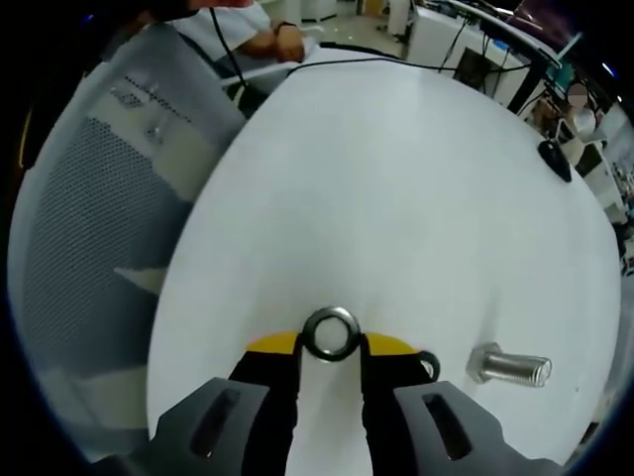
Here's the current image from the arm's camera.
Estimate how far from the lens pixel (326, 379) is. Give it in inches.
approximately 4.4 in
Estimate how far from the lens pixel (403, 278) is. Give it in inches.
approximately 5.2 in
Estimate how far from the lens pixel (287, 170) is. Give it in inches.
approximately 6.4 in
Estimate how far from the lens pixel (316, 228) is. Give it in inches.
approximately 5.7 in
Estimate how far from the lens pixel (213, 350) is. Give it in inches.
approximately 4.7 in
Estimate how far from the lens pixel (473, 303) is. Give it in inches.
approximately 4.8 in
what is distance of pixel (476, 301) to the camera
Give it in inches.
approximately 4.9 in
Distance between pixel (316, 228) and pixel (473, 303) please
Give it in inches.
approximately 5.2 in
